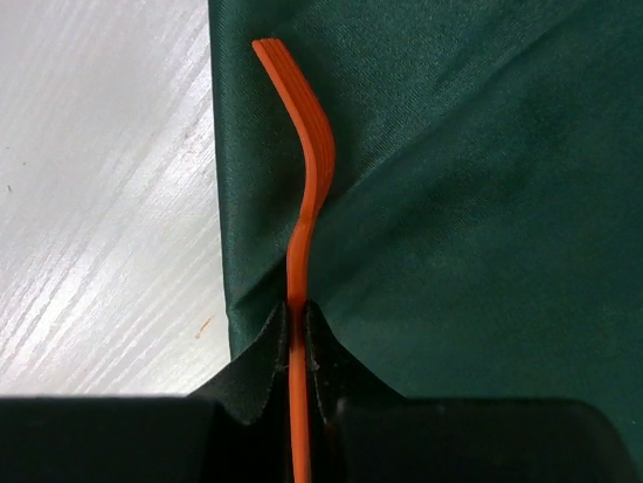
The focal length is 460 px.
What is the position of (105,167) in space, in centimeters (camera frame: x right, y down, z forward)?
(-7.1, -2.4, 14.6)

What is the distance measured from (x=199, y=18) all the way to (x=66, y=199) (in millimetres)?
78

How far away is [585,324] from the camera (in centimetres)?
14.2

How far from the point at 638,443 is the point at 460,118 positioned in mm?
126

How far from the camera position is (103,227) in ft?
0.510

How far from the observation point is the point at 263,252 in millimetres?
146

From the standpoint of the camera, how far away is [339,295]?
15.1 cm

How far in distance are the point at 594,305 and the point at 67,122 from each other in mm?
173

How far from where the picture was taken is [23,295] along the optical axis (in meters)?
0.174

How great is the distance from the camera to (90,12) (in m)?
0.127

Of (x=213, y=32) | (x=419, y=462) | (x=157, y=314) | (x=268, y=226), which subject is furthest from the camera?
(x=157, y=314)

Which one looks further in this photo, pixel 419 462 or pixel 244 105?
pixel 244 105

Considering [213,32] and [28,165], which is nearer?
[213,32]

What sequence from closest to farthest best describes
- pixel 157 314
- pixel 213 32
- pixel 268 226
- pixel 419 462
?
1. pixel 419 462
2. pixel 213 32
3. pixel 268 226
4. pixel 157 314

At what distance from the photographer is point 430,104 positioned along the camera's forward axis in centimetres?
12.1

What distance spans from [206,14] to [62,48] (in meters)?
0.047

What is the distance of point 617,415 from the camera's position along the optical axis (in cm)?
15.4

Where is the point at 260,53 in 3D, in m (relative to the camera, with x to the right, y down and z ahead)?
(-0.016, -0.050, 0.120)

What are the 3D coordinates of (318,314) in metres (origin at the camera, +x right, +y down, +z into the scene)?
(-0.001, 0.021, 0.131)

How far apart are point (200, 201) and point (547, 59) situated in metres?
0.106

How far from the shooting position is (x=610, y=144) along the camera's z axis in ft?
0.395

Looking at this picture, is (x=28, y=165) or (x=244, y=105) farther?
(x=28, y=165)

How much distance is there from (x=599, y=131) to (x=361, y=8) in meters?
0.069
